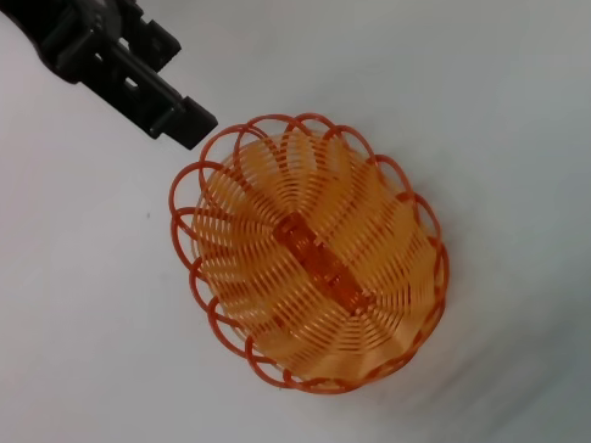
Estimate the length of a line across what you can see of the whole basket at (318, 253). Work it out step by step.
True span ≈ 14.7 cm
Edge pixels: (237, 126), (384, 376)
Span in the image = √((384 - 237)² + (376 - 126)²) = 290 px
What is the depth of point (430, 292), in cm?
34.3
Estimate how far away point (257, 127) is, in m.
0.390
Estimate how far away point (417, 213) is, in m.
0.353
